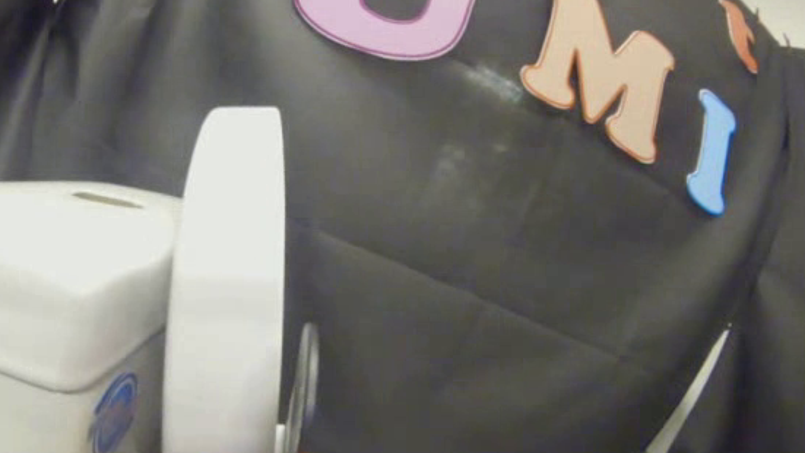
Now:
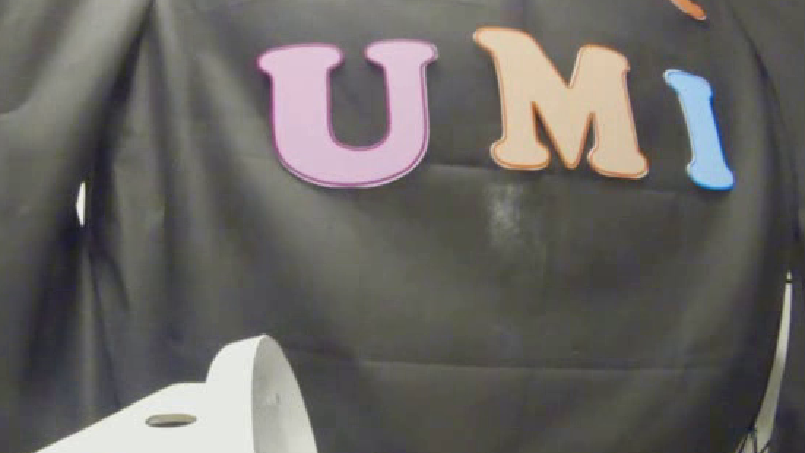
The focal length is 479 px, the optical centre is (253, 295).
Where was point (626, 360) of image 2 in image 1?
[573, 325]
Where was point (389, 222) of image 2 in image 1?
[389, 100]
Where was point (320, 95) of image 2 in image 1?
out of view
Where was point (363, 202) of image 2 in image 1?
[369, 70]
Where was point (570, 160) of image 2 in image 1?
[590, 114]
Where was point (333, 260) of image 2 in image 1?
[315, 121]
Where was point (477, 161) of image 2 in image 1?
[501, 77]
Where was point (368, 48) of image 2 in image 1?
out of view
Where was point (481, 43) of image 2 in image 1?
out of view
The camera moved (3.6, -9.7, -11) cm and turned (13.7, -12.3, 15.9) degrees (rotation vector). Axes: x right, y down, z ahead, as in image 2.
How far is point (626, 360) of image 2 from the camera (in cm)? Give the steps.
Match in image 1: (573, 325)
Lens distortion: too large to triangulate
Estimated depth ≈ 65.0 cm
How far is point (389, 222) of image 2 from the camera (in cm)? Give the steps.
Match in image 1: (389, 100)
Lens distortion: too large to triangulate
Estimated depth ≈ 75.6 cm
